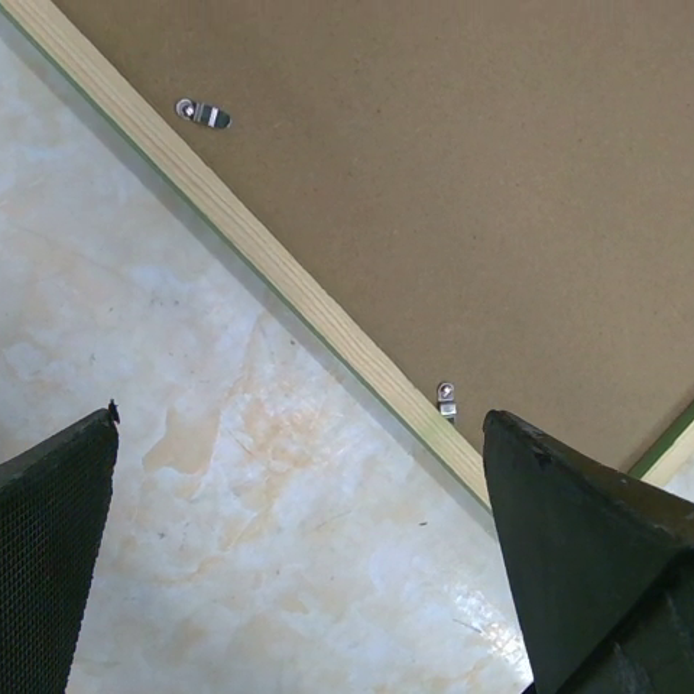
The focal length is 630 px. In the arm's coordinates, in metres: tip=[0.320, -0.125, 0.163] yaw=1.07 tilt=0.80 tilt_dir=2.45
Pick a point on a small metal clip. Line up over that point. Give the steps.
Small metal clip: at (194, 112)
Spot straight below the gripper: (241, 362)
Offset right in the picture ≈ -0.021 m
Offset up in the picture ≈ 0.108 m
Picture right, in the arm's axes = (cos(yaw), sin(yaw)) = (cos(1.07), sin(1.07)) = (0.480, 0.877)
Picture up, in the arm's axes = (-sin(yaw), cos(yaw)) = (-0.877, 0.480)
Move = offset right × picture right + offset up × picture up = -0.021 × (0.480, 0.877) + 0.108 × (-0.877, 0.480) = (-0.105, 0.033) m
New position = tip + move = (0.320, -0.125) + (-0.105, 0.033) = (0.215, -0.092) m
Distance to move = √((-0.105)² + 0.033²) = 0.110 m
Lined up before the move (within 0.02 m)? 0.110 ≥ 0.02, so no
